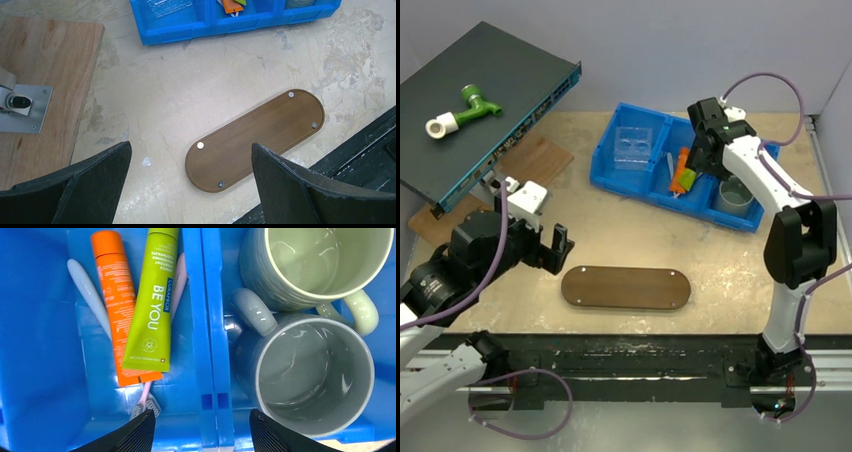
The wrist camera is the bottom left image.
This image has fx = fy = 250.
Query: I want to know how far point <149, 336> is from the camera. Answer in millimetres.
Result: approx. 240 mm
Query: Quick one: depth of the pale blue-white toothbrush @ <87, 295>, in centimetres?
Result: approx. 26.2 cm
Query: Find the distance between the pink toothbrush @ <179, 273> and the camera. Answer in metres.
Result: approx. 0.249 m
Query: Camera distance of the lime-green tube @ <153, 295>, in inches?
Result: approx. 9.2 in
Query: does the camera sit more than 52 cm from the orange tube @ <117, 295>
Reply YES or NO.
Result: NO
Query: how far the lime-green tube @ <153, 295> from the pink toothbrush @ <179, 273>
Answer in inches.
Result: approx. 1.4 in
